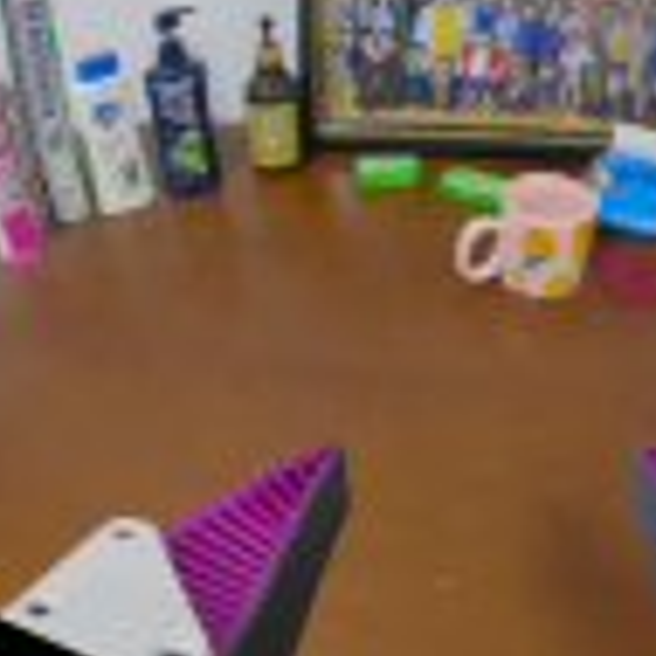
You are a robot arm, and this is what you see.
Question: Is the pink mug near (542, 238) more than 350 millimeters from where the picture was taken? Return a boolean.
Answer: true

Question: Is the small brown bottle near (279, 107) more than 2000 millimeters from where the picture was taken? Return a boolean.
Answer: false

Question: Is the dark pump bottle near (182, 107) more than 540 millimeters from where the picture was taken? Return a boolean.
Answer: true

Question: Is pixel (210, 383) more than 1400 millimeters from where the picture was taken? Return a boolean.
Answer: false

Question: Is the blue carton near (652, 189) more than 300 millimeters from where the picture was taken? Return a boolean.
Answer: true

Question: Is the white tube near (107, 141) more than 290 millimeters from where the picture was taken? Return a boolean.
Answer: true

